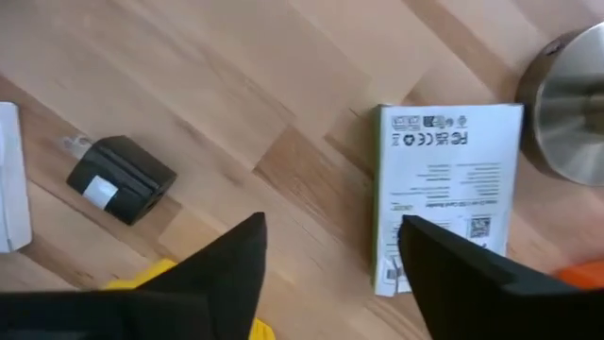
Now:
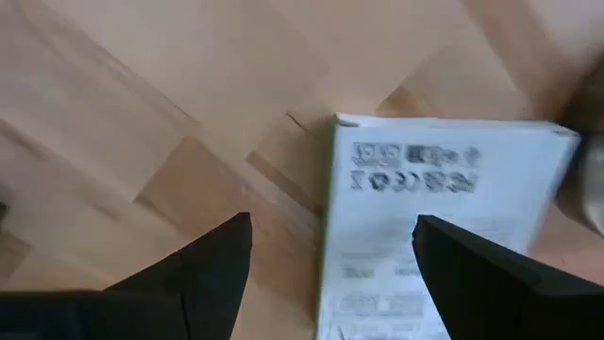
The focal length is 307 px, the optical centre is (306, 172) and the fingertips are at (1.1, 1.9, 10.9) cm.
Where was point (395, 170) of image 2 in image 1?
[418, 132]
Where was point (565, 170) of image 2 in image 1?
[522, 126]
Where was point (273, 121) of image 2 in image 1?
[339, 112]
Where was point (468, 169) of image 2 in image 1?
[462, 129]
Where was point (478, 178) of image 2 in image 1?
[468, 134]
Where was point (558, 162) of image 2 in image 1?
[518, 122]
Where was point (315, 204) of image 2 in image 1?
[368, 168]
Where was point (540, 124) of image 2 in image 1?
[501, 104]
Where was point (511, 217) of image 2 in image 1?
[496, 161]
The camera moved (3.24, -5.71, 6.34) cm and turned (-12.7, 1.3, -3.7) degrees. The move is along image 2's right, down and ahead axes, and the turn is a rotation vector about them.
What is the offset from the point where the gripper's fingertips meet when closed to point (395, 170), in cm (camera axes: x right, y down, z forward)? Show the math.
In image 1: (418, 132)
Lens distortion: small
With the camera's turn undone = (418, 132) rotated by (12.7, -1.3, 3.7) degrees = (421, 68)
Parallax in y = 68 - 170 = -102 px
Pixels from centre = 68 - 172 = -104 px
Depth = (focal length * move down - pixels from centre * move ahead) / parallax = (307 * (-5.71) - (-104) * 6.34) / (-102) = (-1752.97 - (-659.36)) / (-102) = -1093.61 / (-102) = 10.7 cm
Right of the camera = (x - centre x) * depth / focal length = (395 - 306) * 10.7 / 307 = 3.1 cm
Down from the camera = (y - centre y) * depth / focal length = (170 - 172) * 10.7 / 307 = -0.1 cm
From the fingertips = (right, down, depth) - fingertips = (3.1, -0.1, 10.7) - (1.1, 1.9, 10.9) = (2.0, -2.0, -0.2) cm
Between the fingers? no
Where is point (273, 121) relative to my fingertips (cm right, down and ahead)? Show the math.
In image 1: (339, 112)
Lens distortion: small
With the camera's turn undone = (339, 112) rotated by (12.7, -1.3, 3.7) degrees = (340, 39)
Parallax in y = 39 - 121 = -82 px
Pixels from centre = 39 - 172 = -133 px
Depth = (focal length * move down - pixels from centre * move ahead) / parallax = (307 * (-5.71) - (-133) * 6.34) / (-82) = (-1752.97 - (-843.22)) / (-82) = -909.75 / (-82) = 11.1 cm
Right of the camera = (x - centre x) * depth / focal length = (273 - 306) * 11.1 / 307 = -1.2 cm
Down from the camera = (y - centre y) * depth / focal length = (121 - 172) * 11.1 / 307 = -1.8 cm
From the fingertips = (right, down, depth) - fingertips = (-1.2, -1.8, 11.1) - (1.1, 1.9, 10.9) = (-2.3, -3.7, 0.2) cm
Between the fingers? no
